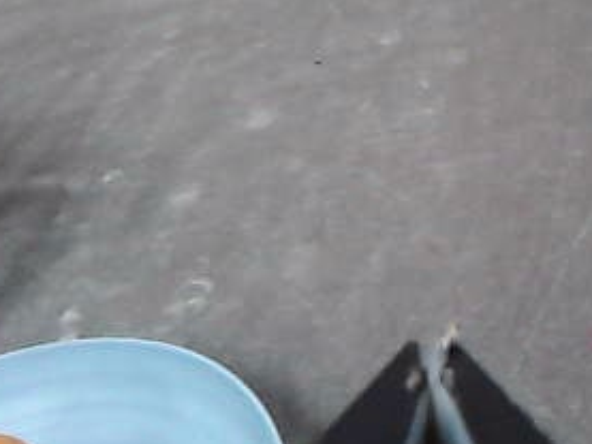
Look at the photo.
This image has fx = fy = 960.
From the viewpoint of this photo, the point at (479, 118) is 41.5 cm away.
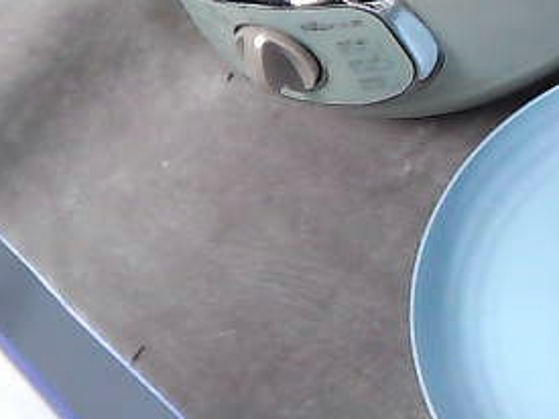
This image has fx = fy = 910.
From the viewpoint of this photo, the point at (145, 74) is 54.1 cm away.
